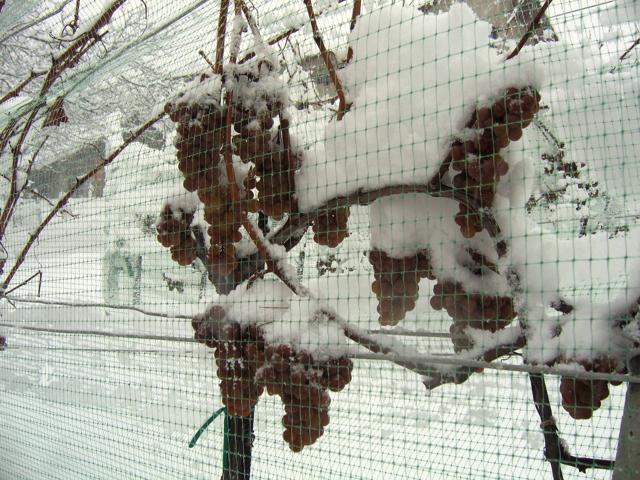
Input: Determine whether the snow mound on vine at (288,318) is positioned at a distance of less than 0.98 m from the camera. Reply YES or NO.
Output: YES
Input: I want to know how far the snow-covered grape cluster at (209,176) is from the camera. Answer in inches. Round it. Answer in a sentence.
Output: The snow-covered grape cluster at (209,176) is at a depth of 18 in.
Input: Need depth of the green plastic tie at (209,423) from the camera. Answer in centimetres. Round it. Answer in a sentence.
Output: The distance between the lens and the green plastic tie at (209,423) is 51 cm.
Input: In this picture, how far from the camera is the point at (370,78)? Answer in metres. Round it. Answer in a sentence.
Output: The camera sees the point at (370,78) at a depth of 0.44 m.
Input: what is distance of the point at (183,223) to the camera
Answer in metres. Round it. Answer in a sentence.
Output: The camera is separated from the point at (183,223) by 0.47 m.
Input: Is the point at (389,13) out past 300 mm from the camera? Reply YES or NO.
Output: YES
